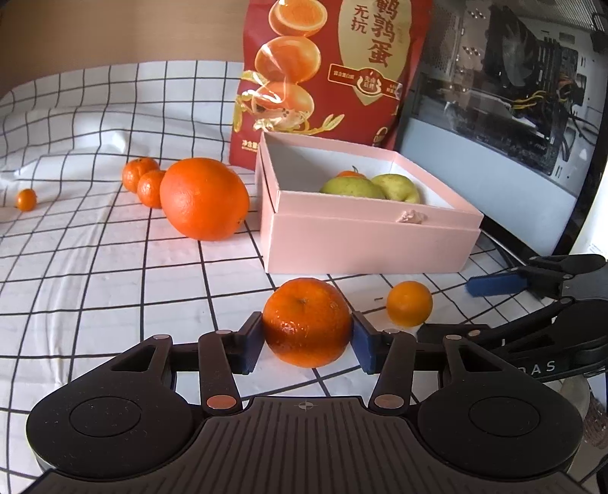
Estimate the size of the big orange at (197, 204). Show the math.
True size ~ 6.5 cm
Opposite edges: (178, 231), (227, 166)
Apparent size = sqrt((227 - 178)**2 + (231 - 166)**2) = 81 px
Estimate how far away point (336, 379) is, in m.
0.150
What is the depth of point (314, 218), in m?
0.196
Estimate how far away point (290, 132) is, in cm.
36.7
